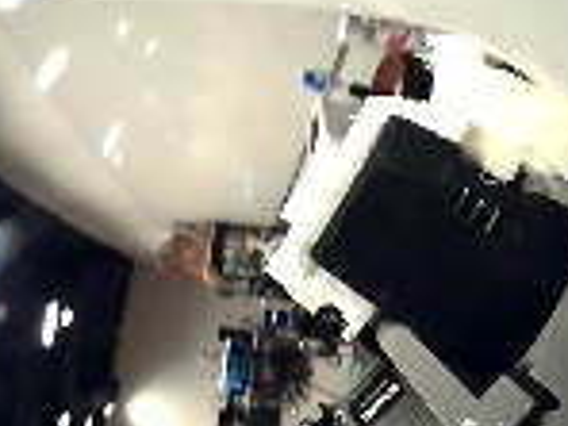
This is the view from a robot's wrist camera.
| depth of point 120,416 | 4789mm. |
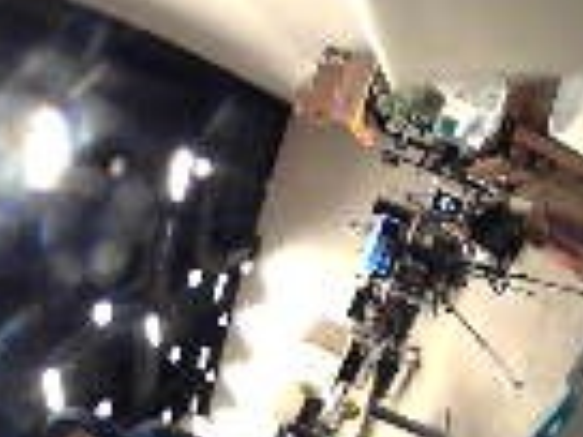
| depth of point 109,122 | 3291mm. |
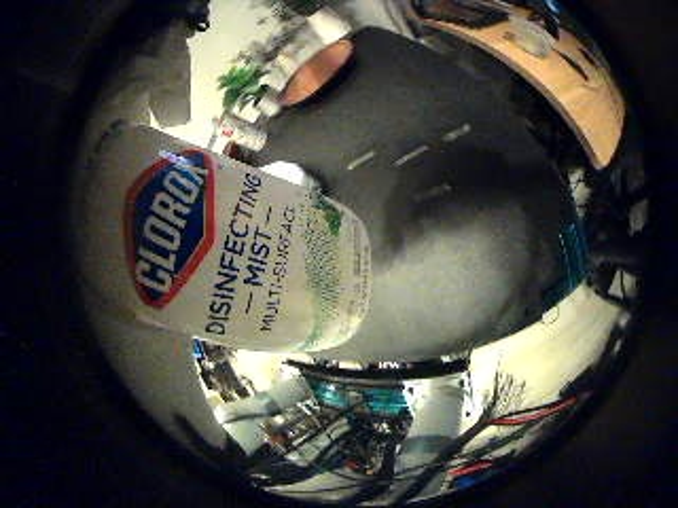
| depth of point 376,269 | 215mm. |
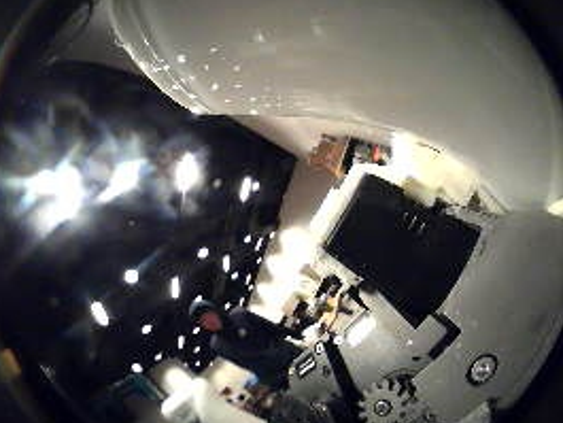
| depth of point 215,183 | 3714mm. |
